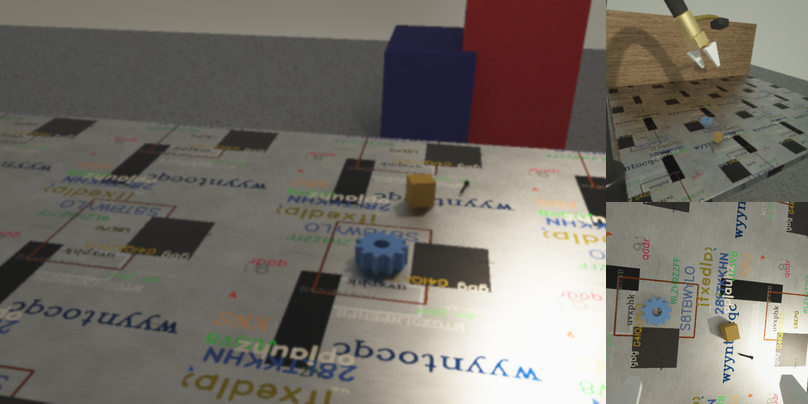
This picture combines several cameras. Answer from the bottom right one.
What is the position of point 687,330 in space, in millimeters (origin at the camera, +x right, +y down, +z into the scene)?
(-31, 44, 349)

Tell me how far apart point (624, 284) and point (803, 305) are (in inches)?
12.36

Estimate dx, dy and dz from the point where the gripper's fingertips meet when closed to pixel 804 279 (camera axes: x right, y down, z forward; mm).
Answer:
(180, -88, 275)

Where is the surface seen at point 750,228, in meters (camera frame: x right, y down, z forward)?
(0.074, -0.128, 0.367)

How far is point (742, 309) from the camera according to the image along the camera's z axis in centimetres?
37.0

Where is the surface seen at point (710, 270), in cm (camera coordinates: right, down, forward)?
(0.5, -5.4, 35.4)

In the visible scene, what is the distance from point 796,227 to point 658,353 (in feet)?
1.073

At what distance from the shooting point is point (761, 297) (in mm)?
378

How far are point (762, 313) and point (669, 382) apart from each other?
0.194 m

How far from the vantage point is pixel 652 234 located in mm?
330

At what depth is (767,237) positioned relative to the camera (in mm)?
375

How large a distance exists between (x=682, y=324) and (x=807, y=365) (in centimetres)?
25.6

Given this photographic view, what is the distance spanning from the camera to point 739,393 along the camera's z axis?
0.376m

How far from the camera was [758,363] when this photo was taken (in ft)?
1.255

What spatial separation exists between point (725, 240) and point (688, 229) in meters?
0.063

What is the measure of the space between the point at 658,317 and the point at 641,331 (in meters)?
0.037

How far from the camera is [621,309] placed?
1.064ft

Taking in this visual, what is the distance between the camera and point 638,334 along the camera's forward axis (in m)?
0.331

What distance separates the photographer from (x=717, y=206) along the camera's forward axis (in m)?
0.351
